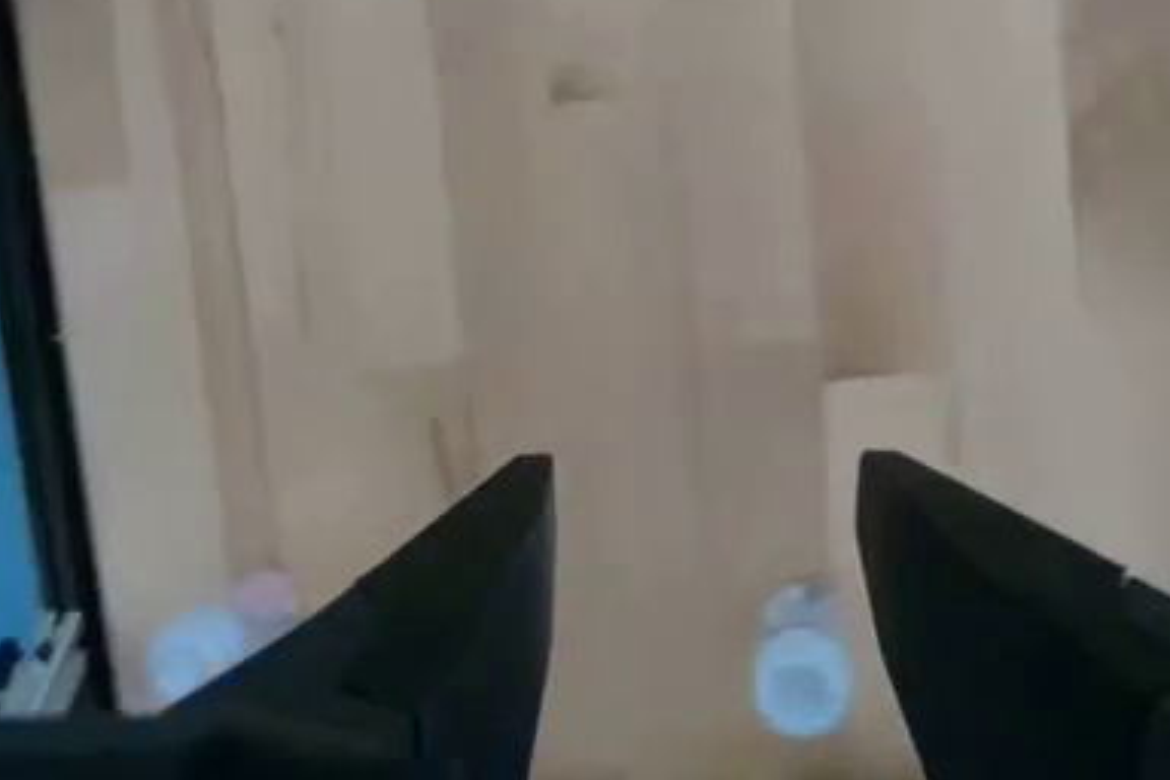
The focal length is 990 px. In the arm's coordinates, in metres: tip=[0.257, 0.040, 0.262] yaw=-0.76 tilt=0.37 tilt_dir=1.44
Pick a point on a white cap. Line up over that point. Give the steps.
White cap: at (805, 677)
Spot straight below the gripper: (813, 322)
Offset right in the image ~ 0.001 m
Offset up in the image ~ -0.117 m
Image right, in the arm's axes = (cos(yaw), sin(yaw)) = (cos(-0.76), sin(-0.76)) = (0.725, -0.689)
Image up, in the arm's axes = (-sin(yaw), cos(yaw)) = (0.689, 0.725)
Move = offset right * image right + offset up * image up = 0.001 * (0.725, -0.689) + (-0.117) * (0.689, 0.725) = (-0.080, -0.086) m
Target = tip + move = (0.257, 0.040) + (-0.080, -0.086) = (0.177, -0.046) m
Length of the move = sqrt((-0.080)**2 + (-0.086)**2) = 0.117 m
Lined up before moving (within 0.02 m)? 0.117 >= 0.02, so no
